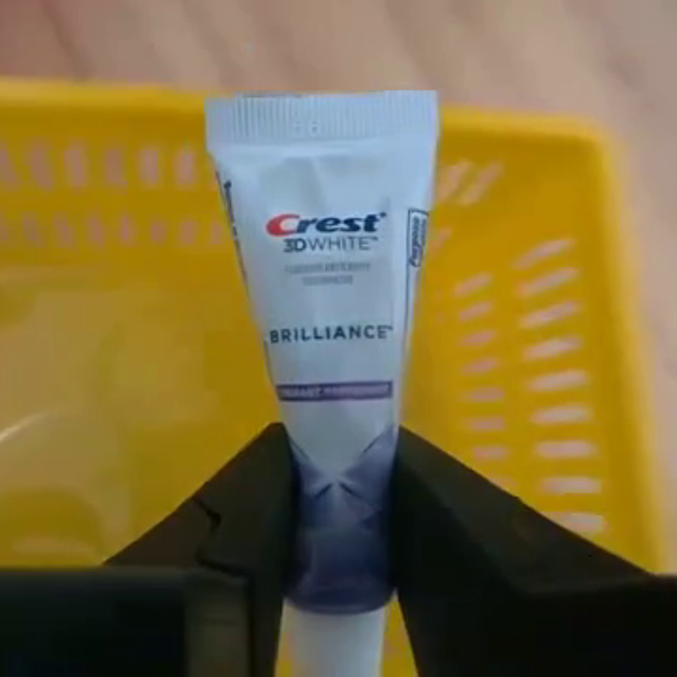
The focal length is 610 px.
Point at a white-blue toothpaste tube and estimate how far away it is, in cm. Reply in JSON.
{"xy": [324, 157], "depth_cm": 7.8}
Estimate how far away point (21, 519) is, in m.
0.137
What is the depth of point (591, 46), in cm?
19.4
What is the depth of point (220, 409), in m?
0.149
